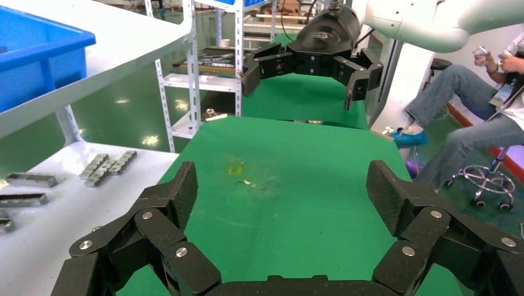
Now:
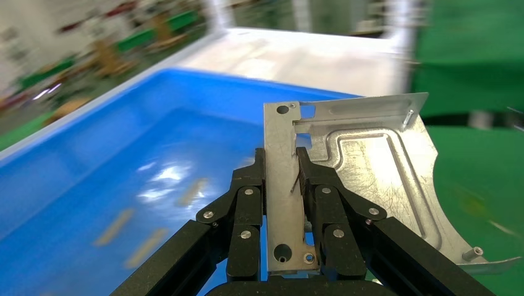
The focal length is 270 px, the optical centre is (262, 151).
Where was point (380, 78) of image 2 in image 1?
[151, 43]
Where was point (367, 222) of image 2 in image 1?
on the gripper
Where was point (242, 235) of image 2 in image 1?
on the gripper
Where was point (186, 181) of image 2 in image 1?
out of view
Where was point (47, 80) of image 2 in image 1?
out of view
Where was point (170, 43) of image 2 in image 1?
out of view
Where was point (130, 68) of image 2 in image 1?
out of view
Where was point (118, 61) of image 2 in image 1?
out of view
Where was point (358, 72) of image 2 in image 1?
[136, 38]
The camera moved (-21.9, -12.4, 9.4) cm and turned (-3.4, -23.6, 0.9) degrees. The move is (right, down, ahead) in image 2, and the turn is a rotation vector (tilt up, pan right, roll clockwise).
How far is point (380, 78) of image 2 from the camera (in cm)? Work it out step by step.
In image 1: (151, 43)
Lens distortion: small
With the camera's turn undone = (151, 43) rotated by (3.4, 23.6, -0.9) degrees = (265, 34)
Disparity in x = 265 - 380 = -115 px
Pixels from centre = 265 - 262 = 3 px
Depth = (focal length * move right - pixels from centre * move ahead) / disparity = (270 * (-21.9) - 3 * 9.4) / (-115) = (-5913 - 28.2) / (-115) = -5941.2 / (-115) = 51.7 cm
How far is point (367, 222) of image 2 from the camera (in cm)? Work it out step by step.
In image 1: it moves with the camera, so can't triangulate
Estimated depth ~ 10.5 cm
